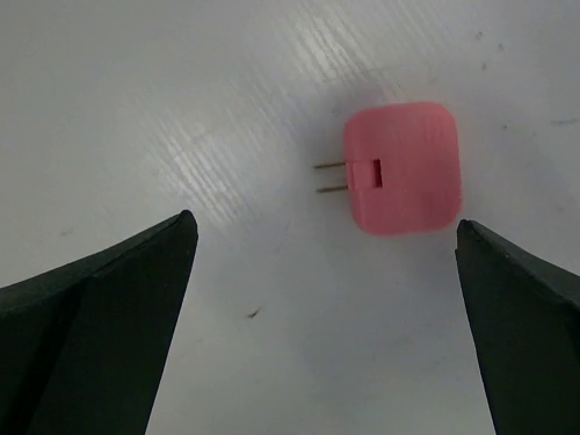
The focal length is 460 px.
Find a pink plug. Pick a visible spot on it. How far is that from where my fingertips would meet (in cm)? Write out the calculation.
Where the fingertips would meet: at (324, 227), depth ≈ 14.9 cm
Pink plug: at (403, 171), depth ≈ 23.0 cm
Forward = object depth - fingertip depth = 23.0 - 14.9 = 8.1 cm
Right of the fingertips ≈ 3.6 cm
Down from the fingertips ≈ -1.9 cm
Total distance = √(forward² + right² + down²) = √(8.1² + 3.6² + (-1.9)²) = 9.1 cm
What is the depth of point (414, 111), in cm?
22.5
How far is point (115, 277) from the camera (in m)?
0.097
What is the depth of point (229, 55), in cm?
23.1
